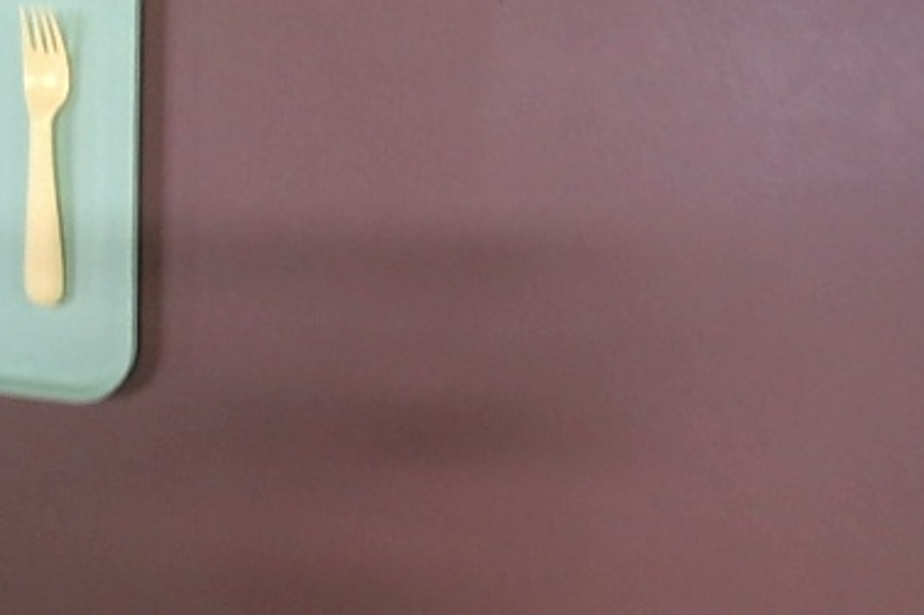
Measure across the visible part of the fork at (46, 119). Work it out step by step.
True size ≈ 15.7 cm
Edge pixels: (44, 8), (50, 304)
Size in the image = √((50 - 44)² + (304 - 8)²) = 296 px
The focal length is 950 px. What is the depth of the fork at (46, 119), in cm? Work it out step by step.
Depth = focal length × true size / size in the image = 950 × 15.7 / 296 = 50.4 cm
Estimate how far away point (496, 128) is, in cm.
48.1
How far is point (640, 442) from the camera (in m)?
0.503
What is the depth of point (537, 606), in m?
0.527
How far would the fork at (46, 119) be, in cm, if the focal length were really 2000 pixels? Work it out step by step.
Depth = focal length × true size / size in the image = 2000 × 15.7 / 296 = 106.1 cm
